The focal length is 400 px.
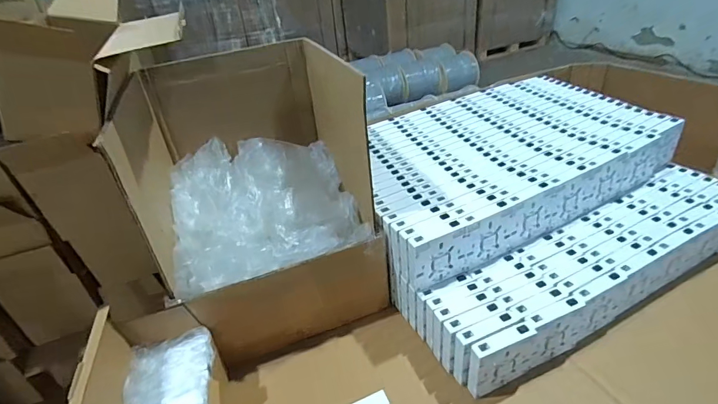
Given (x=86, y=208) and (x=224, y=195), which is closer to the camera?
(x=86, y=208)

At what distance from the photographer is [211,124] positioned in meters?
0.716

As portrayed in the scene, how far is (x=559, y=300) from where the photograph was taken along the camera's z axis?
53.8 cm

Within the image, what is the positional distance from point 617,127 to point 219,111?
718 millimetres

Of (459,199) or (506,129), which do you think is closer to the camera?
(459,199)

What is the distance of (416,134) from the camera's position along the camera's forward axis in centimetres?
80.1

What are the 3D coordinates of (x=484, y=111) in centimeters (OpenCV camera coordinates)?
(26.8, -19.4, 85.9)

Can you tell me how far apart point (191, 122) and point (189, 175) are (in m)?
0.108

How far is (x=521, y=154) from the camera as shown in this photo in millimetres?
698

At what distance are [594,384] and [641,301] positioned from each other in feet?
0.586

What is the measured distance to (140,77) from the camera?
62.5 centimetres

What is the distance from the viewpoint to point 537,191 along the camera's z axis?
0.607m

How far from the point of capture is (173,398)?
457mm

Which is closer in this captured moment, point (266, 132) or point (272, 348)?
point (272, 348)

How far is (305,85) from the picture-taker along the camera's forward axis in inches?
28.90

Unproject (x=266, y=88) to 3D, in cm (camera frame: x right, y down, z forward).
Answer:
(-16.6, -20.5, 72.5)

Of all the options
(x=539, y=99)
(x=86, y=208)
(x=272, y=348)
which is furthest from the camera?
(x=539, y=99)

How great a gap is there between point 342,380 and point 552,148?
0.516 meters

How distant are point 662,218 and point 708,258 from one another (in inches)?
4.64

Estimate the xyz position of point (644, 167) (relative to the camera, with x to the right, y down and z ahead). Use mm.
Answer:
(502, -61, 707)

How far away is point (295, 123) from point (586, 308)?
0.565m

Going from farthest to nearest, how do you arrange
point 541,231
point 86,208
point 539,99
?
point 539,99
point 541,231
point 86,208

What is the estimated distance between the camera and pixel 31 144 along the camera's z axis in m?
0.448
